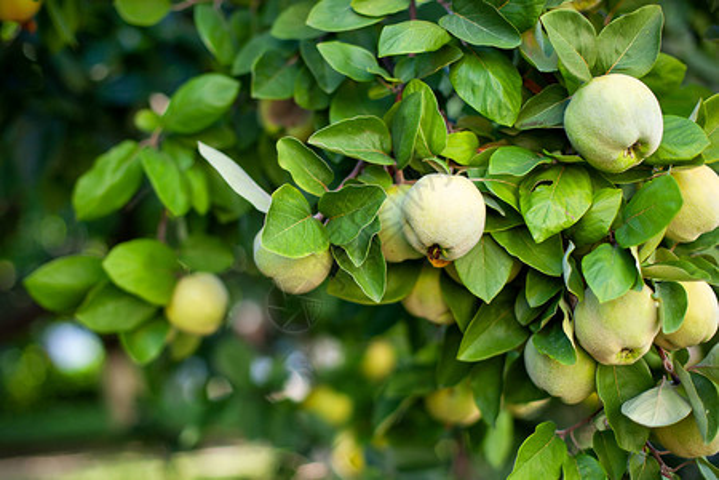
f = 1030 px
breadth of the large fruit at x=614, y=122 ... 7.9 cm.
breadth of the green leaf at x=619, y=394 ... 4.4 cm.
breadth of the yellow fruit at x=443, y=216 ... 7.4 cm.
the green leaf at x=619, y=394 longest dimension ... 7.2 cm.
